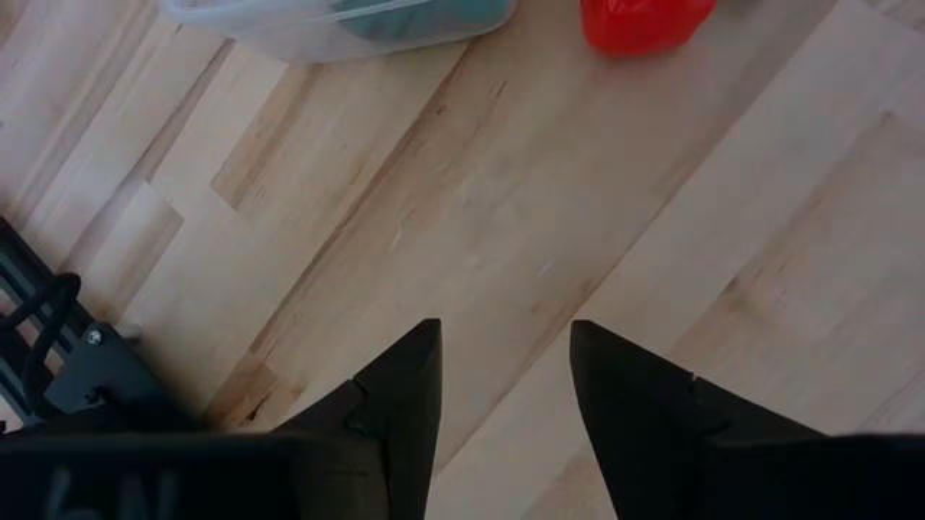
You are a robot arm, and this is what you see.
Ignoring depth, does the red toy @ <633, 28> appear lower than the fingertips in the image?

No.

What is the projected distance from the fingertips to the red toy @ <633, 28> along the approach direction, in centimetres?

Looks like 13.5 cm.

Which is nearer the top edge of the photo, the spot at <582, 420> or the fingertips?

The fingertips are nearer the top of the photo than the spot at <582, 420>.

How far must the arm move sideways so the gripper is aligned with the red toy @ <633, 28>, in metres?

Best guess: 0.064 m right.

